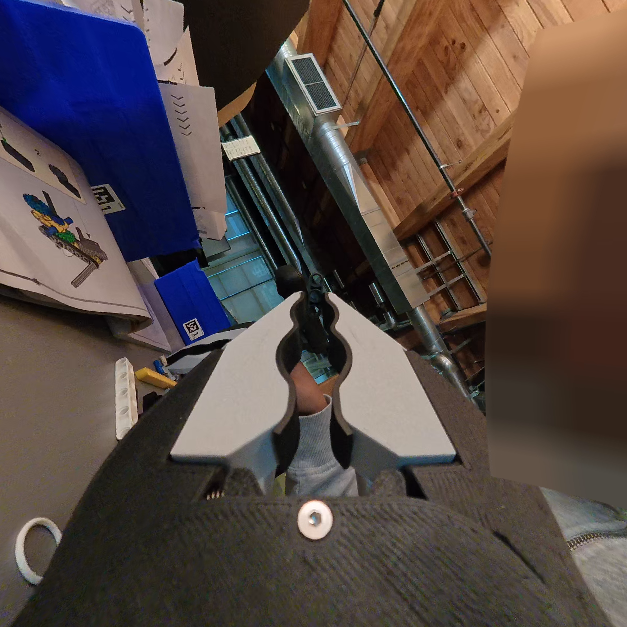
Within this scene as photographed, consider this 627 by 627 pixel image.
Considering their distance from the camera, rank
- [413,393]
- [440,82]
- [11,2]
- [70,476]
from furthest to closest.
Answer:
[440,82]
[11,2]
[70,476]
[413,393]

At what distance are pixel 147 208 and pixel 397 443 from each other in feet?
1.08

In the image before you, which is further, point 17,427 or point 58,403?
point 58,403

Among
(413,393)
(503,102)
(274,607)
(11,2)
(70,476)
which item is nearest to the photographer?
(274,607)

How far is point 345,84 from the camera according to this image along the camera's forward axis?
144.18 inches

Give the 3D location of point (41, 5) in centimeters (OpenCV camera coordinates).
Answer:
(-12.3, -14.0, 14.0)

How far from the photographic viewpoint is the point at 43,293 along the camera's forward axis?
13.1cm

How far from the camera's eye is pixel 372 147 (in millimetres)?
3737

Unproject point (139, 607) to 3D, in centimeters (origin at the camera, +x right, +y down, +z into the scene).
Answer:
(-2.4, 4.2, 4.0)

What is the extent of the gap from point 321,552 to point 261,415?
0.03 meters

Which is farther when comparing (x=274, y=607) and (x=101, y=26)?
(x=101, y=26)

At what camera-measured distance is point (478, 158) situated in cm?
226.7

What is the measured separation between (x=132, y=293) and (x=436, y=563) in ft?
0.76

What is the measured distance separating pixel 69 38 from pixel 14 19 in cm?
2.0

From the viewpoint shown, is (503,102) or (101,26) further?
(503,102)

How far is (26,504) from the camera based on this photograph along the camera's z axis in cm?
8.3

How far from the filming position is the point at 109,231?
0.23m

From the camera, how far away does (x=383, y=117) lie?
333.4 cm

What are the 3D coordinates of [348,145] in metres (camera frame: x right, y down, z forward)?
(0.438, -2.006, 3.534)

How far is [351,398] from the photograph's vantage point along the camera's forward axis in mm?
77

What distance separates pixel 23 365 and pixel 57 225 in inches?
3.79

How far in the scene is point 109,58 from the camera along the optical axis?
0.552ft

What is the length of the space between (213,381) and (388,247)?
3241 millimetres
